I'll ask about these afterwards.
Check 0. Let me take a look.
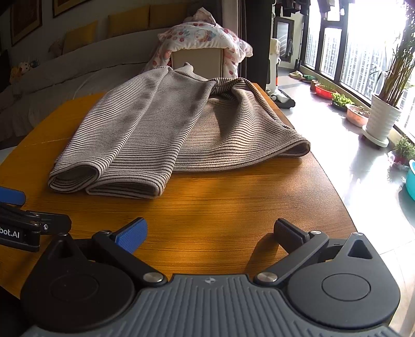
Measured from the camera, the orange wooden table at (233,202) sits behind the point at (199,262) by 0.045 m.
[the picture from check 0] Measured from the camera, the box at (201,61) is 0.789 m away.
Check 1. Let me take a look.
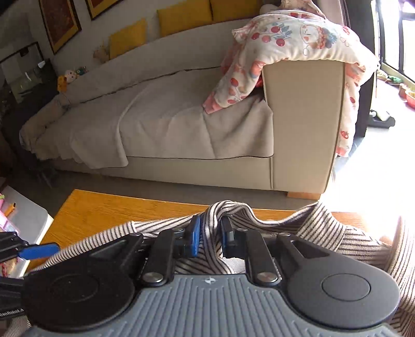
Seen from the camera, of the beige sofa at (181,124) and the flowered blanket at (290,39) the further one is the beige sofa.
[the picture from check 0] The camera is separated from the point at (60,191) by 0.179 m.
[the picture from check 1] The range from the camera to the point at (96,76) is 1.360 m.
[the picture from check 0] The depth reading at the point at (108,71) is 1.052 m.
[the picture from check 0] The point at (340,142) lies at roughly 1.326 m from the camera.
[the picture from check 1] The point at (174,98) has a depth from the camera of 0.720 m.
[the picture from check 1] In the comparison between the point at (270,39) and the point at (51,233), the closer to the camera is the point at (51,233).
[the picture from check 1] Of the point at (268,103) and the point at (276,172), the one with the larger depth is the point at (276,172).
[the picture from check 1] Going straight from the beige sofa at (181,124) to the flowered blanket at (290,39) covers 0.439 m.
